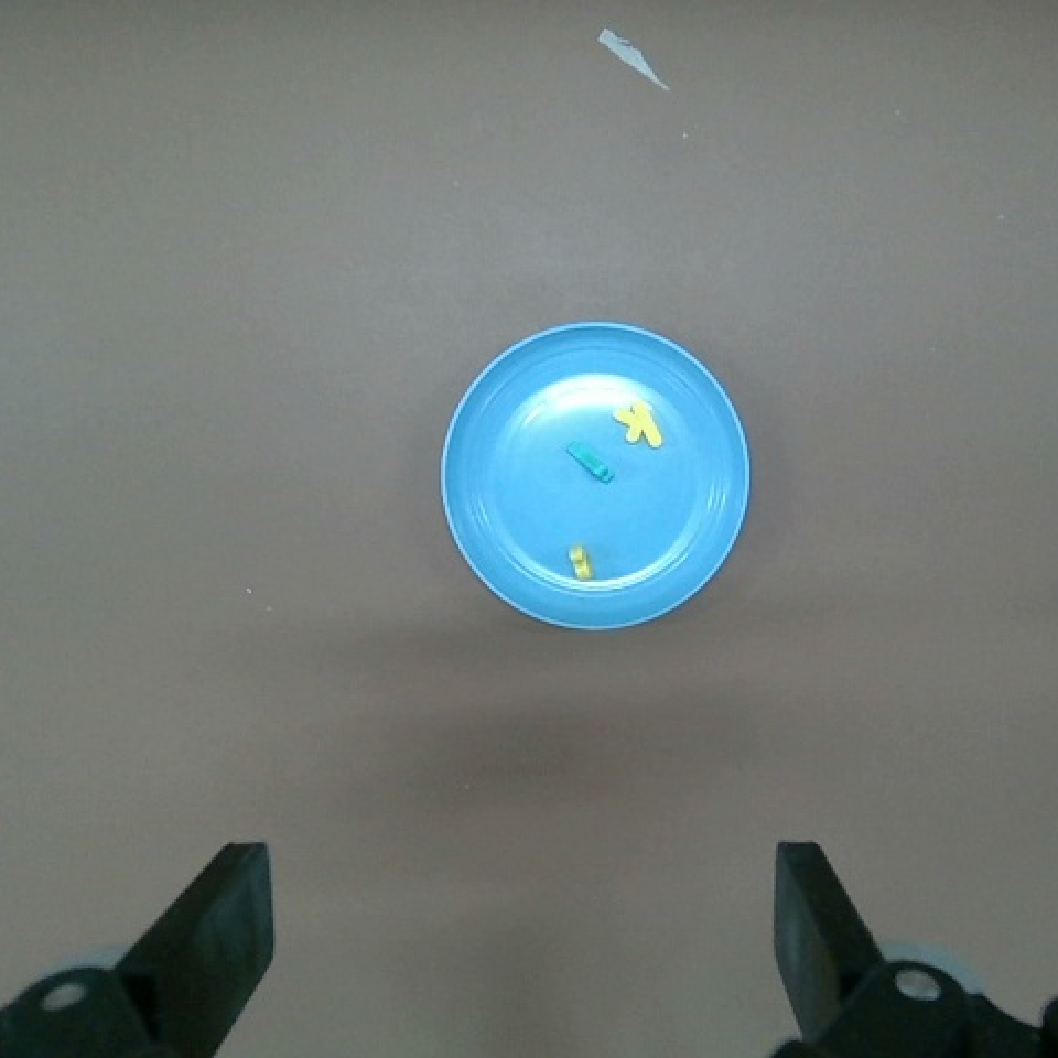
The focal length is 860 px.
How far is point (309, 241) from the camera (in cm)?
55.0
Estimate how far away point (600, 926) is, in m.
0.61
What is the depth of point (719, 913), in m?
0.61
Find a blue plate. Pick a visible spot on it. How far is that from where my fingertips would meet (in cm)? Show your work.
Where the fingertips would meet: pixel (526, 861), depth ≈ 16.4 cm
Blue plate: pixel (521, 474), depth ≈ 56.4 cm
Forward = object depth − fingertip depth = 56.4 − 16.4 = 40.0 cm
Right of the fingertips ≈ -2.8 cm
Down from the fingertips ≈ -10.4 cm
Distance = √(forward² + right² + down²) = √(40.0² + (-2.8)² + (-10.4)²) = 41.4 cm
